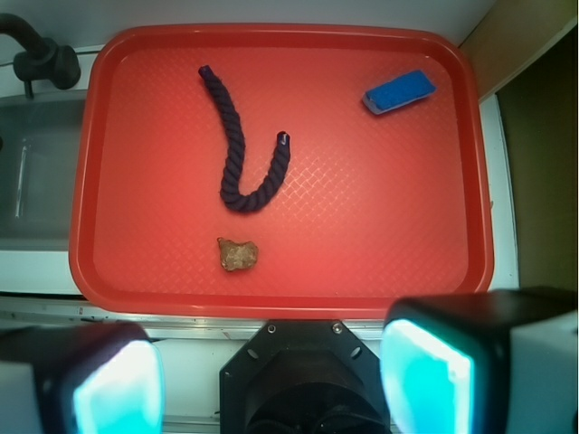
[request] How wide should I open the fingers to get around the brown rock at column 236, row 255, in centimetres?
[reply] 3.4 centimetres
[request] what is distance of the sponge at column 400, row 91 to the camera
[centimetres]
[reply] 30.0 centimetres
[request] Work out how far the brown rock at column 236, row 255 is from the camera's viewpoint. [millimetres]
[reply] 274 millimetres
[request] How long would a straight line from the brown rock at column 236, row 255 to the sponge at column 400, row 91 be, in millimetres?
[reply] 234 millimetres
